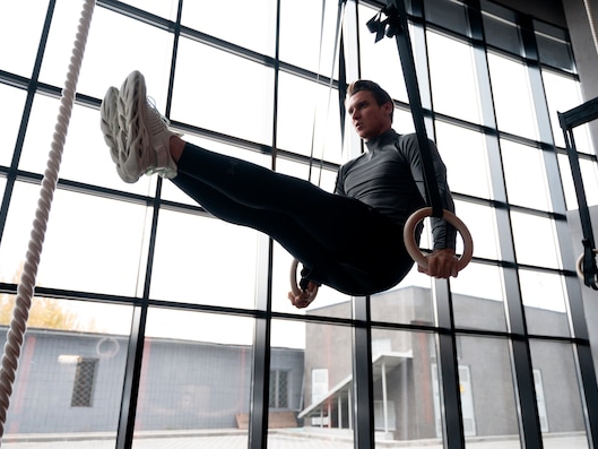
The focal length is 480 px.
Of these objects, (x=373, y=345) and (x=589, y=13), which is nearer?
(x=589, y=13)

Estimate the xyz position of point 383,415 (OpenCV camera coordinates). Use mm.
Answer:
(622, 1405, 3532)

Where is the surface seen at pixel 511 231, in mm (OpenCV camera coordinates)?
(1991, 64, 4519)

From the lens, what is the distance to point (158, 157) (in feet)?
3.78

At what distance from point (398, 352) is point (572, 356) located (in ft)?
6.52

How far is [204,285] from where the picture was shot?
304cm

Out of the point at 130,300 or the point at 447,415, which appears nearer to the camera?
the point at 130,300

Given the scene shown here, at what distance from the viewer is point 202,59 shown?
11.4 feet

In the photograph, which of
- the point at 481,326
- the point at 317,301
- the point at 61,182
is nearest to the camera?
the point at 61,182

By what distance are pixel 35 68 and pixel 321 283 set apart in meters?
2.27

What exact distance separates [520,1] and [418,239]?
16.5 feet

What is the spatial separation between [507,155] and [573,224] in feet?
3.08

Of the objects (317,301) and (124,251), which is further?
(317,301)

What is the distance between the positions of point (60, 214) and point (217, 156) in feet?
6.28

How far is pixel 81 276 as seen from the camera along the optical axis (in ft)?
8.82

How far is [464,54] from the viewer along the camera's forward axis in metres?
5.13

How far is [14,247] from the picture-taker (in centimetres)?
256

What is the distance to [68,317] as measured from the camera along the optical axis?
8.55 ft

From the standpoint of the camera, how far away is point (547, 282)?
4684mm

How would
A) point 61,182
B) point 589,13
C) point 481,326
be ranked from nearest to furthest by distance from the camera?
point 589,13 → point 61,182 → point 481,326

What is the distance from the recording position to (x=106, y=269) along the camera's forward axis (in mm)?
2771

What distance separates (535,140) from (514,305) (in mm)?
1929

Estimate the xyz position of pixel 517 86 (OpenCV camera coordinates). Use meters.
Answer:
(2.43, -1.54, 5.38)
